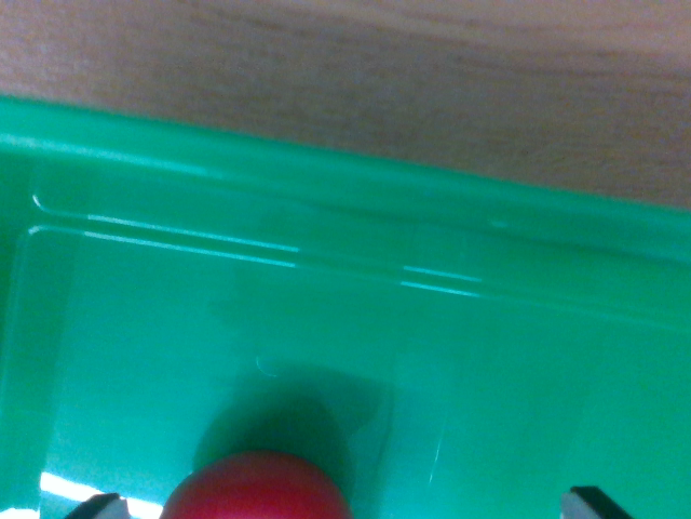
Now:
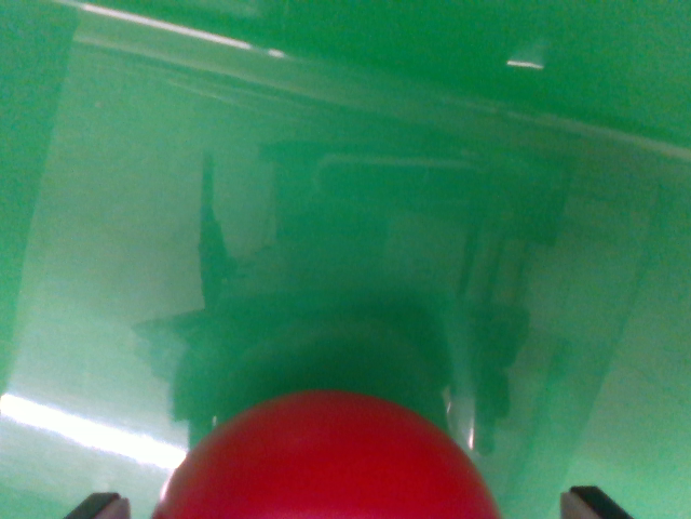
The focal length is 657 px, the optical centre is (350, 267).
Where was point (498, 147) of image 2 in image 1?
[352, 298]
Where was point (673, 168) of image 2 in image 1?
[457, 302]
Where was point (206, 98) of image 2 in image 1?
[176, 284]
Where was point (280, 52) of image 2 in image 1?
[218, 254]
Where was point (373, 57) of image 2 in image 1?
[273, 252]
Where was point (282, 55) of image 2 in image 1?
[219, 255]
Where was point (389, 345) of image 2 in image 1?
[297, 422]
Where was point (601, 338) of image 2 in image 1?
[427, 408]
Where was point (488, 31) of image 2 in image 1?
[340, 233]
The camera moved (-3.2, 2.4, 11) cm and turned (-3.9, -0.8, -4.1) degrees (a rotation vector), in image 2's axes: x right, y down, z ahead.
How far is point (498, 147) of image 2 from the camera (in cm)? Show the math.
Same point in image 1: (352, 298)
Lens distortion: small
Corrected for the turn = (352, 298) rotated by (3.9, 0.8, 4.1) degrees = (361, 254)
Disparity in x = 361 - 498 = -137 px
Pixels from centre = 361 - 350 = 11 px
Depth = (focal length × move right - pixels from centre × move ahead) / disparity = (657 × (-3.2) - 11 × 11) / (-137) = (-2102.4 - 121) / (-137) = -2223.4 / (-137) = 16.2 cm
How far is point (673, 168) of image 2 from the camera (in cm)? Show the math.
Same point in image 1: (457, 302)
Lens distortion: small
Corrected for the turn = (457, 302) rotated by (3.9, 0.8, 4.1) degrees = (465, 265)
Disparity in x = 465 - 673 = -208 px
Pixels from centre = 465 - 350 = 115 px
Depth = (focal length × move right - pixels from centre × move ahead) / disparity = (657 × (-3.2) - 115 × 11) / (-208) = (-2102.4 - 1265) / (-208) = -3367.4 / (-208) = 16.2 cm
